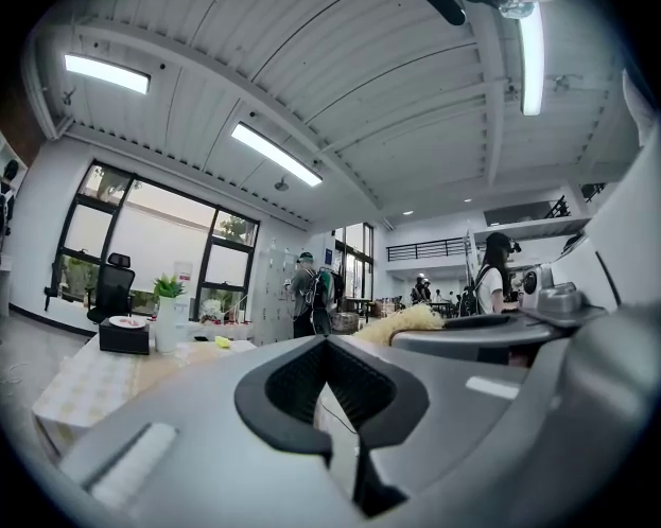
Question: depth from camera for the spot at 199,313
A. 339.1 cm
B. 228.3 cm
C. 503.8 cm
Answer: B.

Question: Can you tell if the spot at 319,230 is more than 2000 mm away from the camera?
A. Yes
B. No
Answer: A.

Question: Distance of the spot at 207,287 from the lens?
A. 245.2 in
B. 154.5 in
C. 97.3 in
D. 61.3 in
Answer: C.

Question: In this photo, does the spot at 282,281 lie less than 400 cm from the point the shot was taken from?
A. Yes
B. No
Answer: A.

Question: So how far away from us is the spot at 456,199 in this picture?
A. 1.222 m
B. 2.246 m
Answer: B.

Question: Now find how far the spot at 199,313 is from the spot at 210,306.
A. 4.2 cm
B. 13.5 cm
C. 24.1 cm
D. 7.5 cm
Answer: C.

